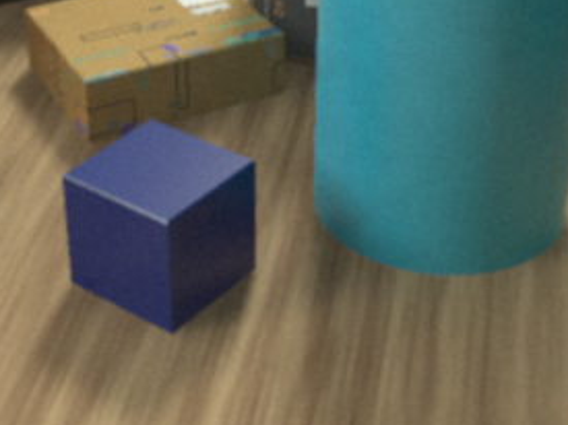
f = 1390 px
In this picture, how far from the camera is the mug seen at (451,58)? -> 42.5 cm
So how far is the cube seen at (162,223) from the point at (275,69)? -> 15.8 cm
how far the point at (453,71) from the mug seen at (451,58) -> 0.4 cm
